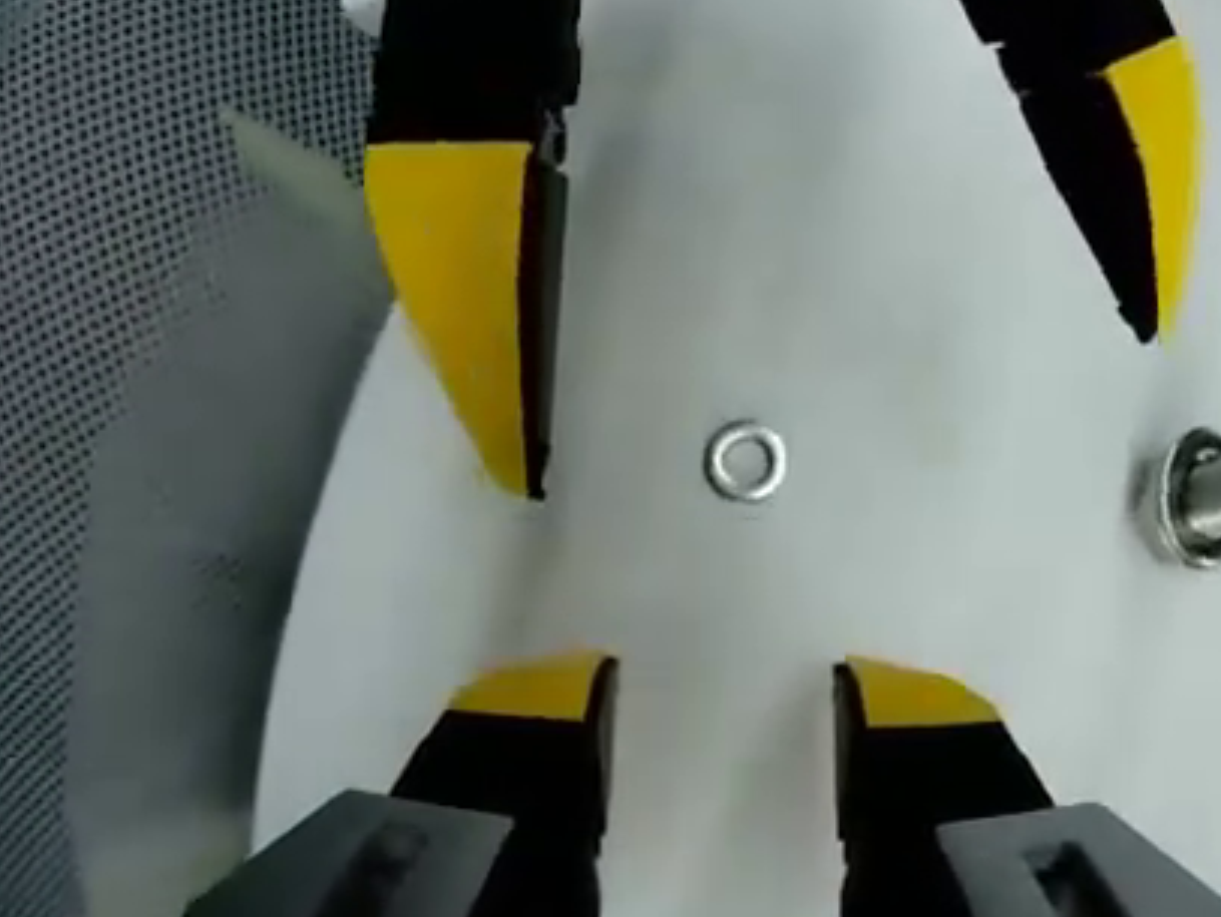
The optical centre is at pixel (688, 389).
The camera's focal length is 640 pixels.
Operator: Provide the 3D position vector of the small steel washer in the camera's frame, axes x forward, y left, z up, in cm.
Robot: (14.5, -1.1, -2.4)
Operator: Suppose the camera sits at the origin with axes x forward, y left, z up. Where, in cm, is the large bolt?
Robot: (11.2, -12.1, -2.5)
